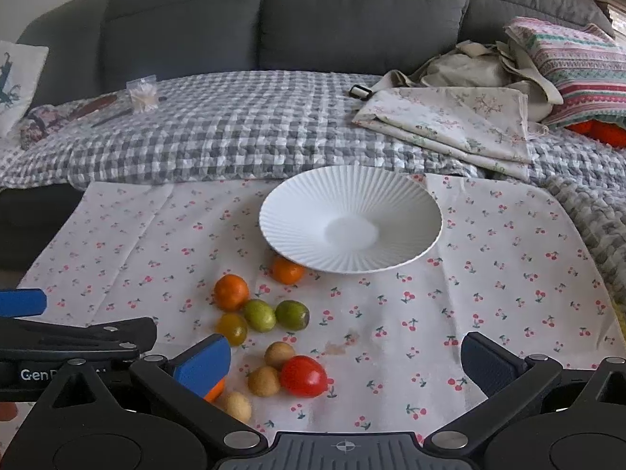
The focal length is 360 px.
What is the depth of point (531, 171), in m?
0.523
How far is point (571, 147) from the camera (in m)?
0.563
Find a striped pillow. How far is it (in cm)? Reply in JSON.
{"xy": [603, 81], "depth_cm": 52.3}
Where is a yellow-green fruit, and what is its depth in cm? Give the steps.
Location: (260, 315)
Opposite edges: (246, 302), (272, 328)
Size in pixels = √((272 − 246)² + (328 − 302)²) = 37 px
Real size ≈ 3.5 cm
Depth = focal length × real size / size in pixels = 360 × 3.5 / 37 = 34.1 cm
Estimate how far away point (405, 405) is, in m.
0.273
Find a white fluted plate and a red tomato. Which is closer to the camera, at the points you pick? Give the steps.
White fluted plate: pixel (328, 219), depth ≈ 45.7 cm
Red tomato: pixel (302, 375), depth ≈ 26.8 cm
Comparison: 26.8 < 45.7
Answer: red tomato
